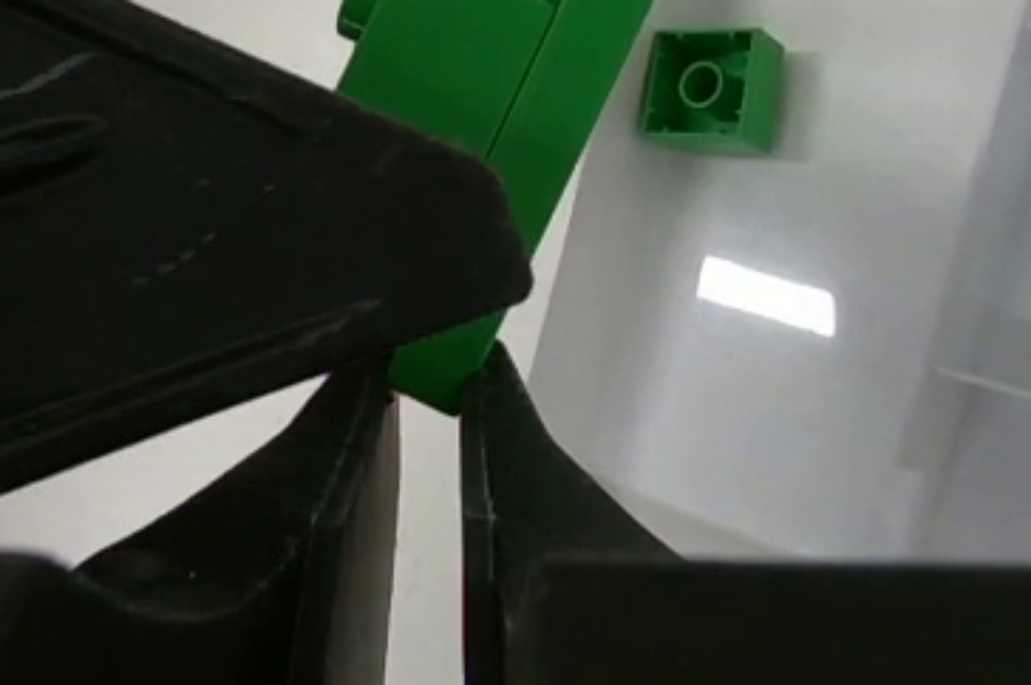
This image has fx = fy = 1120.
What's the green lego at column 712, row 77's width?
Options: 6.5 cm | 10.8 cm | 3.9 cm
3.9 cm
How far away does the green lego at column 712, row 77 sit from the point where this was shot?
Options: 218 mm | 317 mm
317 mm
